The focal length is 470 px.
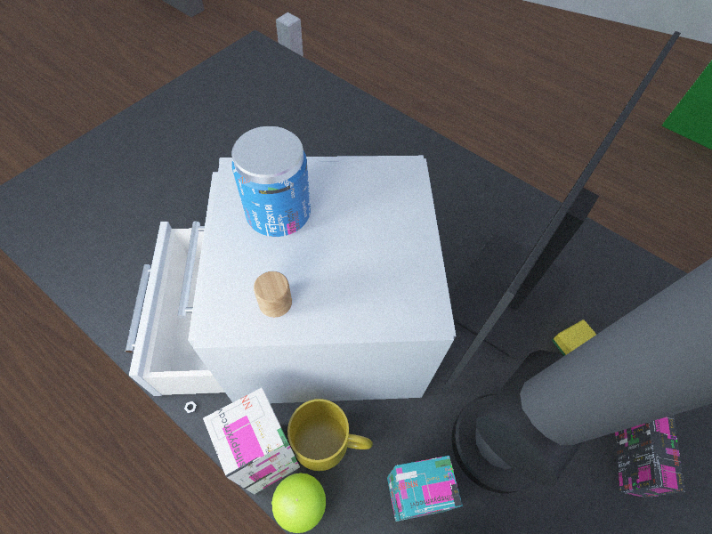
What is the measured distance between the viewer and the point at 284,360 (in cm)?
58.2

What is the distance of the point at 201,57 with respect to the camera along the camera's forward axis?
2.406 m

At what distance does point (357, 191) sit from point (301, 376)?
0.269 metres

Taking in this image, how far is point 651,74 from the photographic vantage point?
1.952ft

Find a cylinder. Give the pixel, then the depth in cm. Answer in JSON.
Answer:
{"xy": [272, 294], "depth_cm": 52.5}

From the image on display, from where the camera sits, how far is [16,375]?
5.016ft

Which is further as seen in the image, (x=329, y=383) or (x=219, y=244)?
(x=329, y=383)

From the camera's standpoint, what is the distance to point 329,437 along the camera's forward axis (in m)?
0.723

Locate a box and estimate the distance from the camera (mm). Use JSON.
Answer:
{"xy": [251, 442], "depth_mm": 530}

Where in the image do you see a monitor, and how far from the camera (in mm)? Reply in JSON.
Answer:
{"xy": [511, 254], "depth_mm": 903}

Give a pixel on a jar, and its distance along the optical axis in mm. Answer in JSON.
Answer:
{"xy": [272, 180], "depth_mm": 524}

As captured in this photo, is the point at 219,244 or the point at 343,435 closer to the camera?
the point at 219,244

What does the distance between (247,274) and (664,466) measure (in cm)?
61.7

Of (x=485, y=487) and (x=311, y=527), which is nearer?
(x=311, y=527)

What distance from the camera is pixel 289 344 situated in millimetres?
541

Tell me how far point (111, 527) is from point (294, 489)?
3.339 ft

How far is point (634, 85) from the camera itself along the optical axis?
2404mm

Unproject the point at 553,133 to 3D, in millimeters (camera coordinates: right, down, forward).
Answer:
(934, -634, 2204)

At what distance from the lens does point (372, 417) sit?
0.744 m

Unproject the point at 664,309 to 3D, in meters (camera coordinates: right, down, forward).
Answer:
(0.209, 0.029, 0.315)

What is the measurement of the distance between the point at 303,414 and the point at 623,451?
0.491 metres
